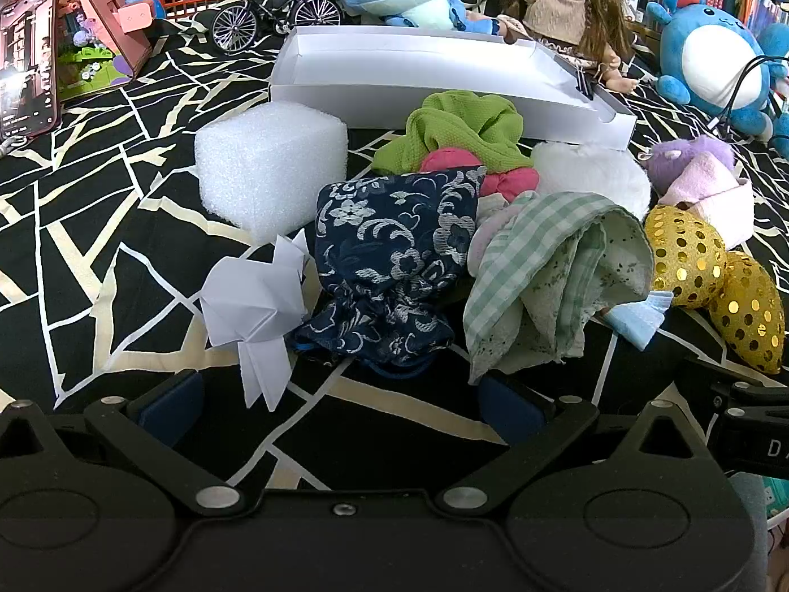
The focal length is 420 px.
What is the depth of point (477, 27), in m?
0.44
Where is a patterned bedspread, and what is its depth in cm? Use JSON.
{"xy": [56, 290], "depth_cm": 18.4}
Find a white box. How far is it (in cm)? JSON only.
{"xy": [395, 68], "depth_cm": 39.7}
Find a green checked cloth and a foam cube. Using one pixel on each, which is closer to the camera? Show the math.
Green checked cloth: at (573, 255), depth ≈ 10.3 cm
Foam cube: at (263, 163), depth ≈ 18.2 cm
Depths: 10.3 < 18.2
Closer to the camera: green checked cloth
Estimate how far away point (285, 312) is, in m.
0.15
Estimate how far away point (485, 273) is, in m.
0.12
